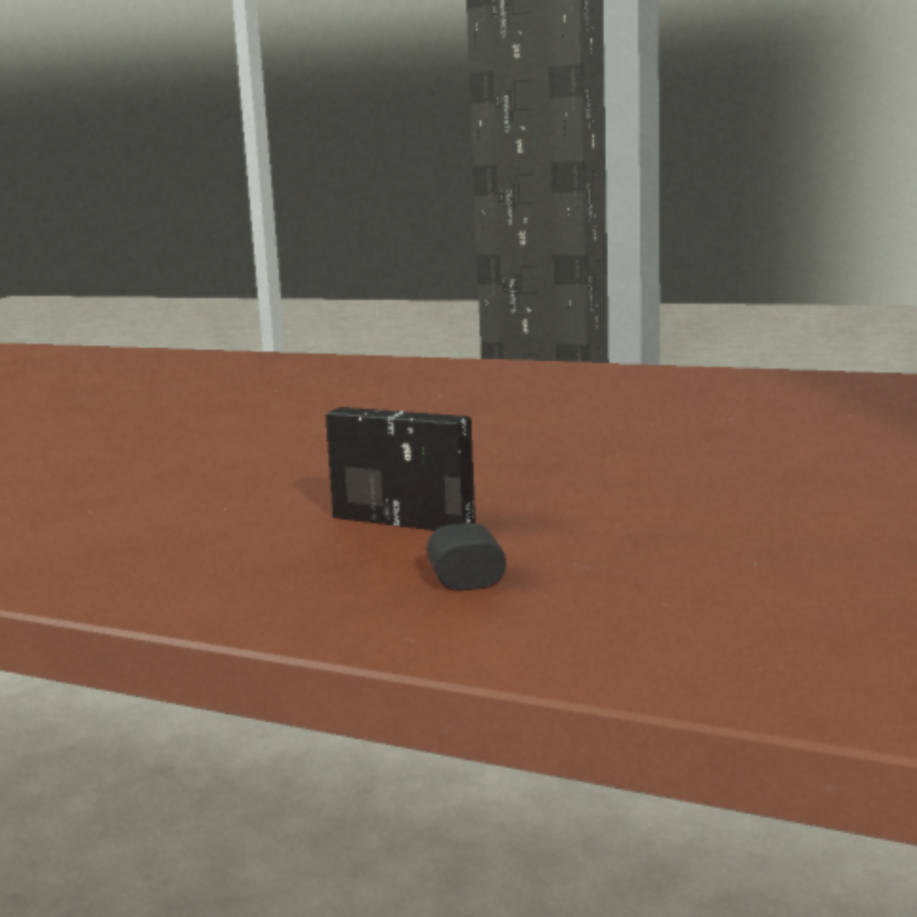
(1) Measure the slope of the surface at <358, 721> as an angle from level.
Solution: Approx. 90 degrees.
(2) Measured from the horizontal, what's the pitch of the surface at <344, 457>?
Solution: Approx. 90 degrees.
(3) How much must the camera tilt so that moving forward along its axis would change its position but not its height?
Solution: Approx. 15 degrees.
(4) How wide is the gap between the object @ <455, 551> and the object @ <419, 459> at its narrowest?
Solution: Approx. 2.9 cm.
